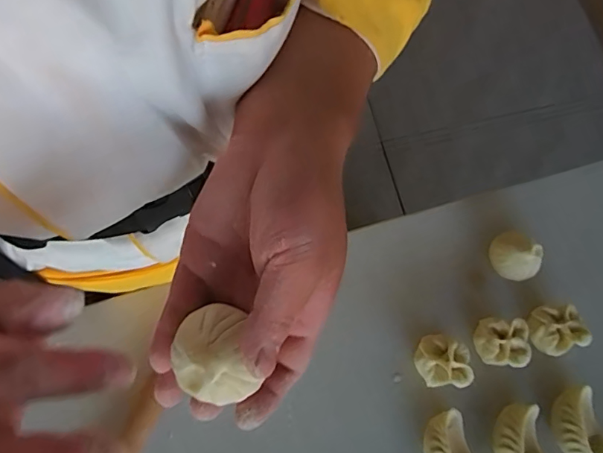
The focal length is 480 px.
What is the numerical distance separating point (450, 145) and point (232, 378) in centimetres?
148.4

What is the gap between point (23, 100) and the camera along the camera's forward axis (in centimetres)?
20.2

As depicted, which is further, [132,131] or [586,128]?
[586,128]

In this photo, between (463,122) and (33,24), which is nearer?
(33,24)

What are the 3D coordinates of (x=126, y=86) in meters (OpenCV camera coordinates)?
(-0.082, -0.065, 0.221)

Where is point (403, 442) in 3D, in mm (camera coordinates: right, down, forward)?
(96, 203, 445)

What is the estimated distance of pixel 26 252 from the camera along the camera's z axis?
0.349 m

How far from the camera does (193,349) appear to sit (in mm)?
216

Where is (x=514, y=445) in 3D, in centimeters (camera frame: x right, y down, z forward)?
(19.0, 19.6, 42.4)

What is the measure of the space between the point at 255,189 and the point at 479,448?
0.369 meters

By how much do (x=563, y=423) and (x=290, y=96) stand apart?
0.399 meters

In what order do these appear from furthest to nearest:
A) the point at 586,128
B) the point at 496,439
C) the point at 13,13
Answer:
1. the point at 586,128
2. the point at 496,439
3. the point at 13,13

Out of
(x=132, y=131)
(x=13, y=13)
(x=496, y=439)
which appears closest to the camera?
(x=13, y=13)

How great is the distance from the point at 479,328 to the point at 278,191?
322 mm

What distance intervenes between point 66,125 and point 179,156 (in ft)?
0.194

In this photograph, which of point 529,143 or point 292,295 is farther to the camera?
point 529,143

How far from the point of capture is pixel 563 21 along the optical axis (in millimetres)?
1495

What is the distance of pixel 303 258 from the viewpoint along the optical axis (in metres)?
0.206

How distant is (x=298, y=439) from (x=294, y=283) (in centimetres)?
29.1

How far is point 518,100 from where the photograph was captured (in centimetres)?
155.4

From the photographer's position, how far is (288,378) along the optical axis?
0.785ft

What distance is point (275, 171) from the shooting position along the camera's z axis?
0.712 feet

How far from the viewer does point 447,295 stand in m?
0.484
